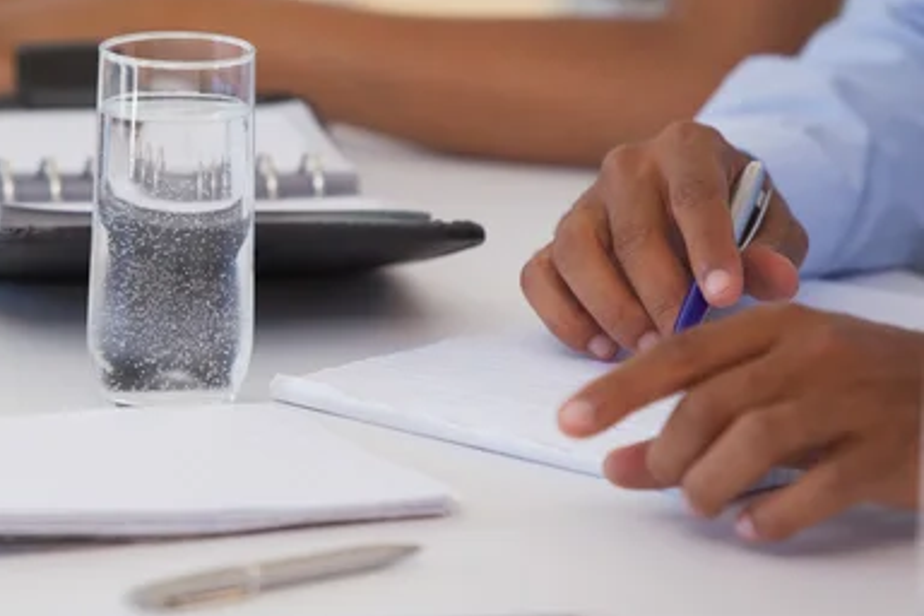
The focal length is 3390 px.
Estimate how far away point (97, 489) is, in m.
1.127
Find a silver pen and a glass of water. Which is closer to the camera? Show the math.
Silver pen: pixel (265, 576), depth ≈ 108.6 cm
Glass of water: pixel (174, 217), depth ≈ 122.6 cm
Compare the depths: 108.6 < 122.6
Answer: silver pen
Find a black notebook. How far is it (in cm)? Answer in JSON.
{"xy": [46, 188], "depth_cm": 144.1}
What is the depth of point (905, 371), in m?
1.153
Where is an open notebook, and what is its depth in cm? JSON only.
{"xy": [87, 477], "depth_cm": 113.6}
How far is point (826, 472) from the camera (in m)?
1.123
